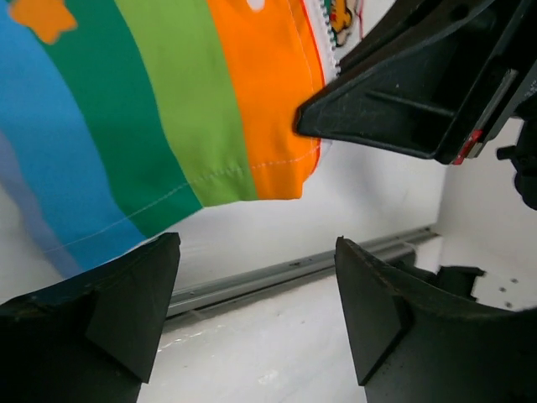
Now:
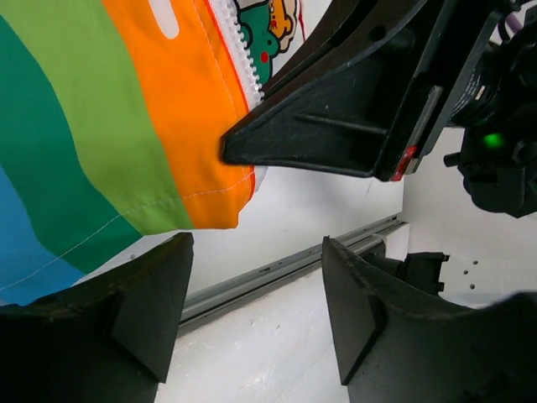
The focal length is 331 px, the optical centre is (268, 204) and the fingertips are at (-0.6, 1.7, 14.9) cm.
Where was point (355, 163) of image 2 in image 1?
[417, 144]
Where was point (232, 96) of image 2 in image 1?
[311, 70]
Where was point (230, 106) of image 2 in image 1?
[308, 78]
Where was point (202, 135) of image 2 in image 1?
[279, 105]
